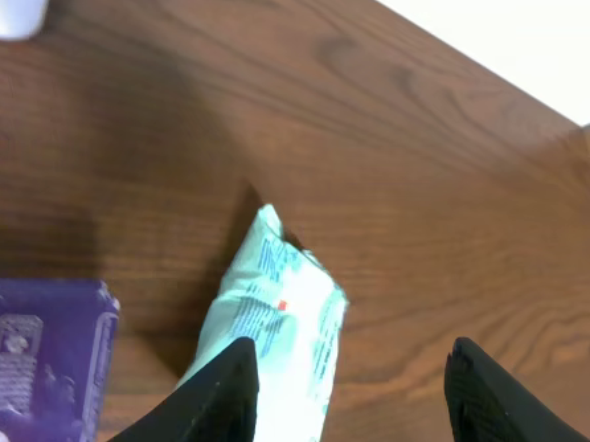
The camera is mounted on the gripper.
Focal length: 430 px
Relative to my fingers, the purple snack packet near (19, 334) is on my left.
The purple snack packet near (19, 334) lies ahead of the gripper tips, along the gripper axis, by 2.7 cm.
